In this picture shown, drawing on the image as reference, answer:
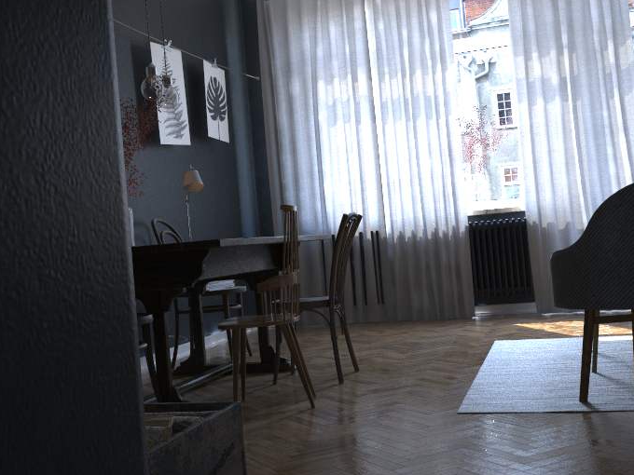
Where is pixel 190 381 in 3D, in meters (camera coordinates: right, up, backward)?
(-0.61, -0.70, -4.00)

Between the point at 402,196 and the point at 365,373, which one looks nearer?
the point at 365,373

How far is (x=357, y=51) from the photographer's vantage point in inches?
266

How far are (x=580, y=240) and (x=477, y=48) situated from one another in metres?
4.09

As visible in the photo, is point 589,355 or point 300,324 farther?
point 300,324

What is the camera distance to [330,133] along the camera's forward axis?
679cm

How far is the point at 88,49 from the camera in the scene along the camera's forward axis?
1.24 m

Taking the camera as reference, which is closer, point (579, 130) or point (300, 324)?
point (579, 130)

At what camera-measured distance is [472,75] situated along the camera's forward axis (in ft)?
22.5

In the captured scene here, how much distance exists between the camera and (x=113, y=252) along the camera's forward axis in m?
1.27

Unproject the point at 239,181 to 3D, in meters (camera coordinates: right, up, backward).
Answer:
(-0.64, 0.47, -6.81)

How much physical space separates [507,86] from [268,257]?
332 cm

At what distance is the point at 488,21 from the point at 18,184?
6272 millimetres

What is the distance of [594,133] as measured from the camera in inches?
245

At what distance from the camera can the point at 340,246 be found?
4.05 meters

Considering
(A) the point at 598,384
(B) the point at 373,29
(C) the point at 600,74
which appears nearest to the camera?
(A) the point at 598,384

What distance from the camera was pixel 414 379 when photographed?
393cm

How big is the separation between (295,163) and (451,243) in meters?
1.45

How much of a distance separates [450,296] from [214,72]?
8.27 feet

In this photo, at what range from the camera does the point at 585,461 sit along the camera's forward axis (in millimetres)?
2374

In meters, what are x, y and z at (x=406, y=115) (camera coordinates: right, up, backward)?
(0.70, 0.97, -6.58)

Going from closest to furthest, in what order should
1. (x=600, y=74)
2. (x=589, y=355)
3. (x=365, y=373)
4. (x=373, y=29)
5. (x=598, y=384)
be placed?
1. (x=589, y=355)
2. (x=598, y=384)
3. (x=365, y=373)
4. (x=600, y=74)
5. (x=373, y=29)

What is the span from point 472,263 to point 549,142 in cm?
111
